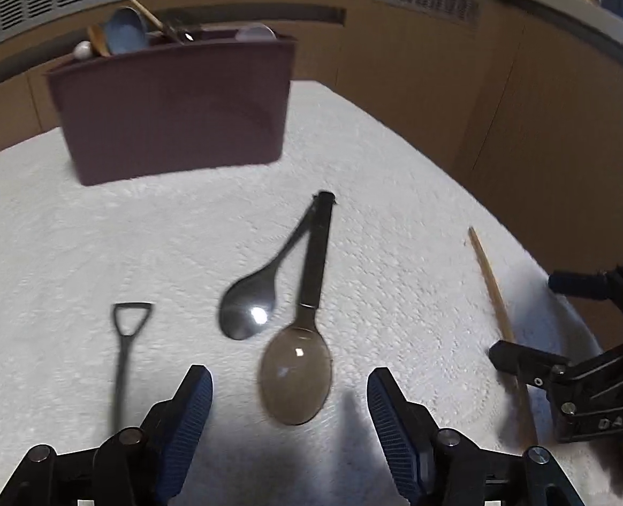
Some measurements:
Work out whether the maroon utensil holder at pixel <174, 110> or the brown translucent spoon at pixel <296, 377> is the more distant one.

the maroon utensil holder

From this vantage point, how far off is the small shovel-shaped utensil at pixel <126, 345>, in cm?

~13.9 centimetres

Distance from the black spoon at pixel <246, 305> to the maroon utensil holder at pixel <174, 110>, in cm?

~15.1 centimetres

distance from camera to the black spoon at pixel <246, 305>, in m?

~0.162 metres

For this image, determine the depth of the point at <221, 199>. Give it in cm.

~22.5 centimetres

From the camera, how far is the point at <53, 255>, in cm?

~16.9 centimetres

